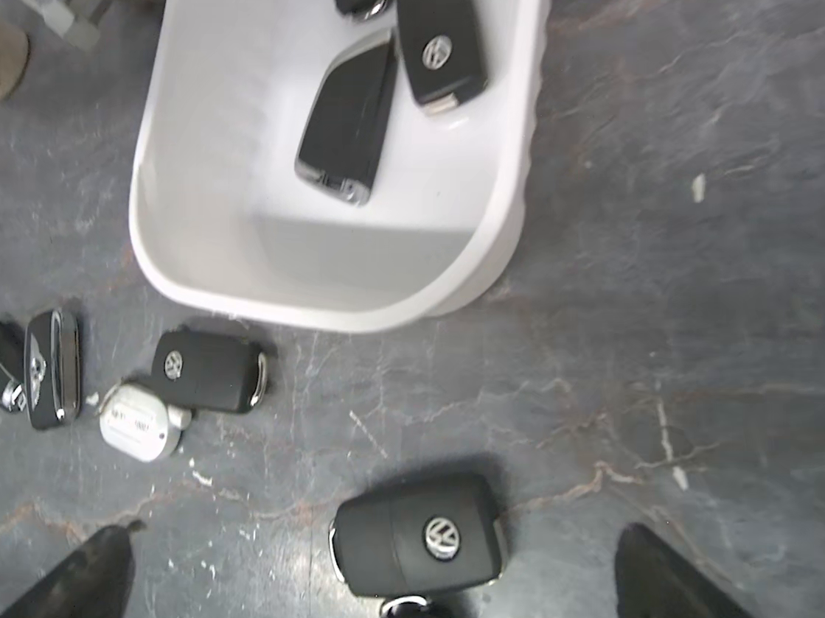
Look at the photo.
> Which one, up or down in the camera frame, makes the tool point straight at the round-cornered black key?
down
